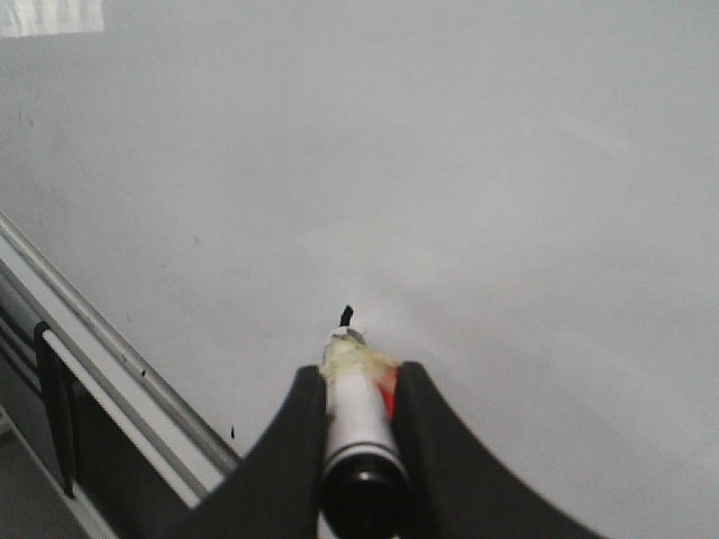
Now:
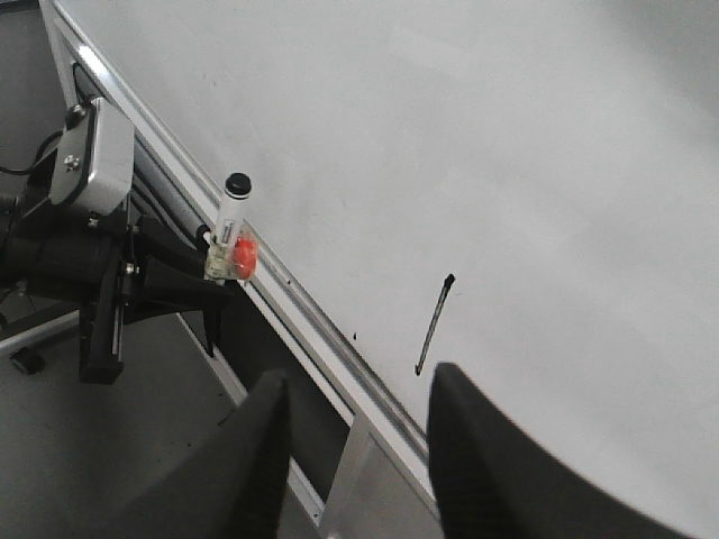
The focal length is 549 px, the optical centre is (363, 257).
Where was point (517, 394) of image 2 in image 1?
hidden
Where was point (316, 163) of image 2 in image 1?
[155, 190]
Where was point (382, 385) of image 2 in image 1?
hidden
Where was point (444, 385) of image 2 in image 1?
on the gripper
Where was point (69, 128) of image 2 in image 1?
out of view
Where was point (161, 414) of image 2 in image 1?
out of view
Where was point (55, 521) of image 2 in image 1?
out of view
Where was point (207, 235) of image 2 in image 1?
[46, 333]
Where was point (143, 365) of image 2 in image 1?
out of view
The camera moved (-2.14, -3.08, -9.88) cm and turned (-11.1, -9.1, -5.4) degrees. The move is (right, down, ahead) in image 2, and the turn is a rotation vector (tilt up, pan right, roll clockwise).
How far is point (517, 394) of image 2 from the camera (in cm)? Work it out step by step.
In image 1: hidden, so can't triangulate
Depth by eye ≈ 30.4 cm
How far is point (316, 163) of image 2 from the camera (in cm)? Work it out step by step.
In image 1: (155, 190)
Lens distortion: small
With the camera's turn undone = (155, 190) rotated by (11.1, 9.1, 5.4) degrees = (255, 68)
Shift in y = 68 − 163 = -95 px
Pixels from centre = 68 − 257 = -189 px
Depth = (focal length × move down − pixels from centre × move ahead) ÷ shift = (549 × (-3.08) − (-189) × (-9.88)) ÷ (-95) = (-1690.92 − 1867.32) ÷ (-95) = -3558.24 ÷ (-95) = 37.5 cm
